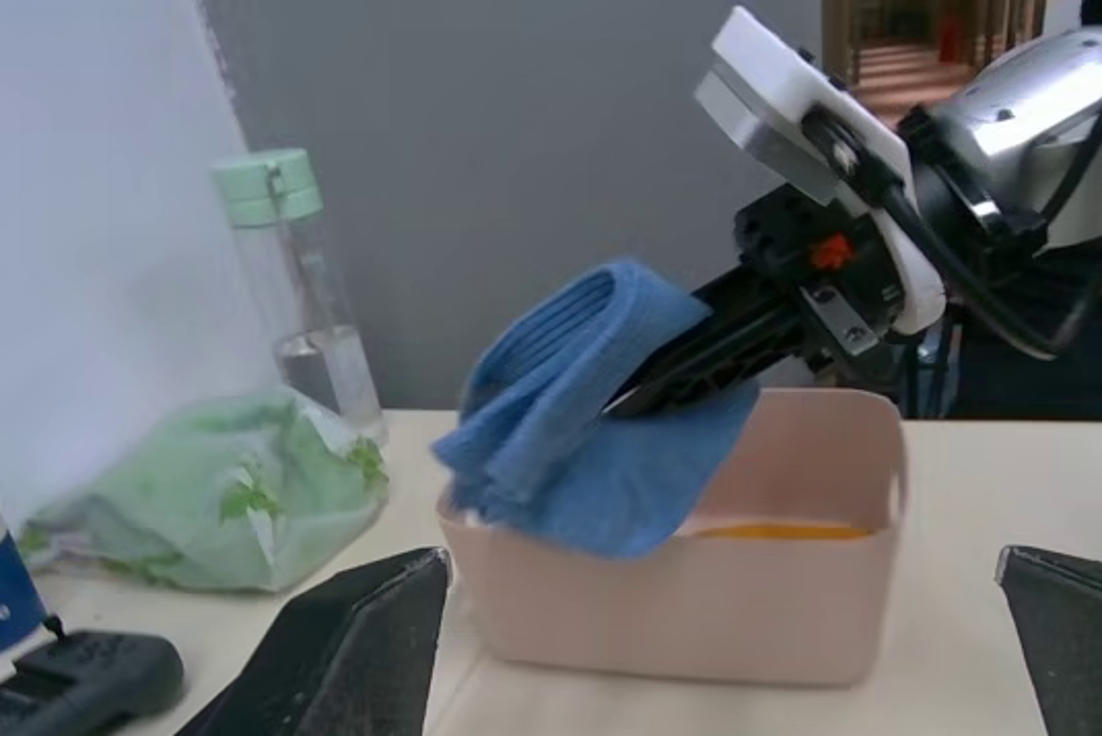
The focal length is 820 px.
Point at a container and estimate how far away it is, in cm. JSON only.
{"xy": [270, 190], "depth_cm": 58.0}
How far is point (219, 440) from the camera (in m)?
0.59
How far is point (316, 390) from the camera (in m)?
0.68
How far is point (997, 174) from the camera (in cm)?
25.2
